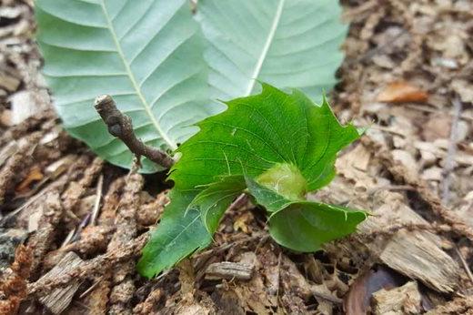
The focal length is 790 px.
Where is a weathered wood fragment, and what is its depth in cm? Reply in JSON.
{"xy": [228, 270], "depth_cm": 24.8}
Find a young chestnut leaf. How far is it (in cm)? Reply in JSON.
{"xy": [260, 166], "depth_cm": 24.0}
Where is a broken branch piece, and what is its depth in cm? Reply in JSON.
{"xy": [126, 131], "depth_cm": 23.2}
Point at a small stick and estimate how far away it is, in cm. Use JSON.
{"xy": [450, 152], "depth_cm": 29.8}
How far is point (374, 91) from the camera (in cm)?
32.4
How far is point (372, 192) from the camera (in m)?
0.277
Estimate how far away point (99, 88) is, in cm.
27.7
